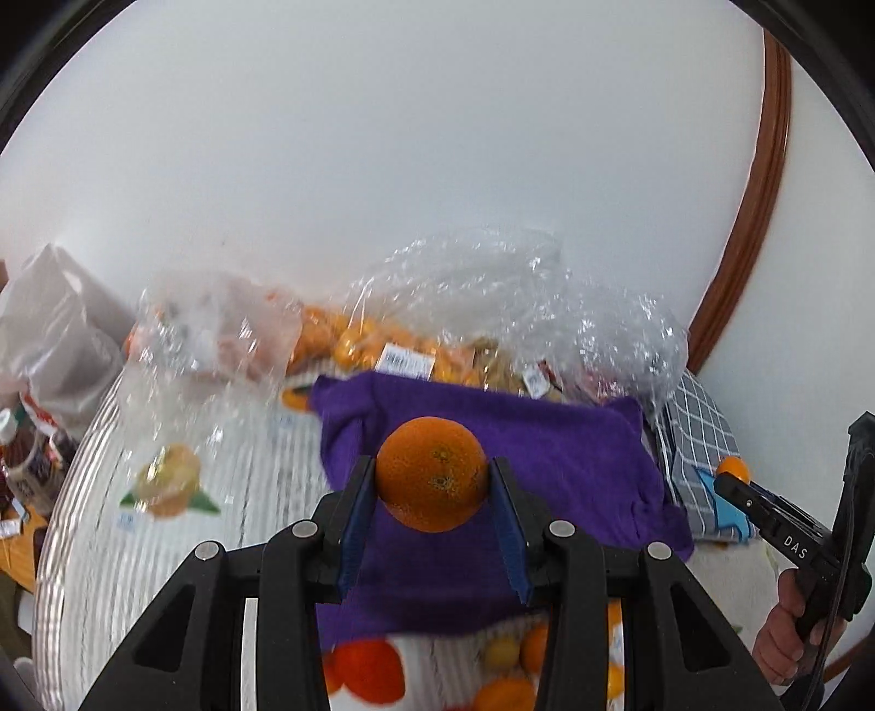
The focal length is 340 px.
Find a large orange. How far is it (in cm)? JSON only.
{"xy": [432, 482], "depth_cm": 10.3}
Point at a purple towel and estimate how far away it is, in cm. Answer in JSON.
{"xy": [584, 460], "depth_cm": 34.5}
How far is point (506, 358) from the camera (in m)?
0.396
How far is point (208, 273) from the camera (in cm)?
25.8
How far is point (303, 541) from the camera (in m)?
0.071
